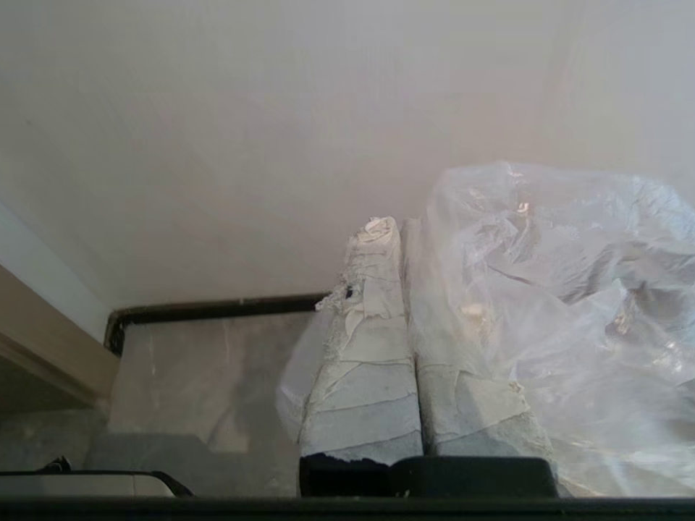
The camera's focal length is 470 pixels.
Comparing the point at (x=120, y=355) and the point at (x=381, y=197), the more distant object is the point at (x=120, y=355).
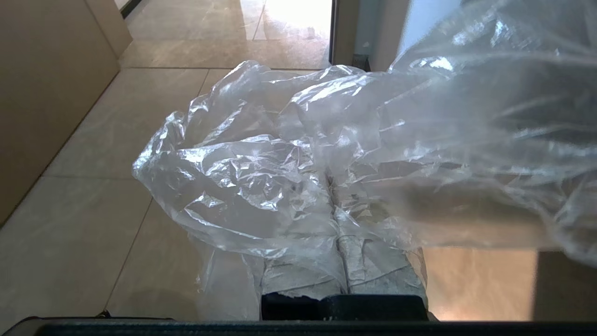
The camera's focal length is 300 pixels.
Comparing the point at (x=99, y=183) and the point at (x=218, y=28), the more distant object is the point at (x=218, y=28).
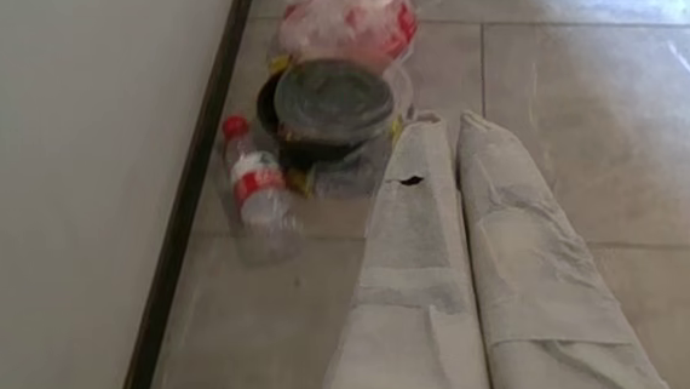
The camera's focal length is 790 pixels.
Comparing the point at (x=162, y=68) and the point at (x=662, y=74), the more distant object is the point at (x=662, y=74).
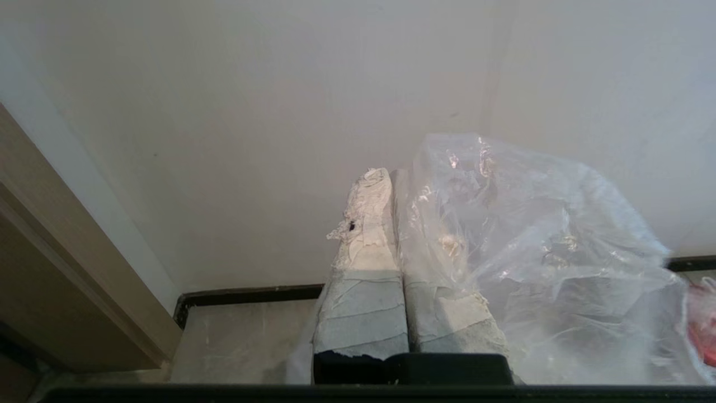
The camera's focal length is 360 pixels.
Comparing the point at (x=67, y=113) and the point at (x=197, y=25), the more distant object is the point at (x=67, y=113).
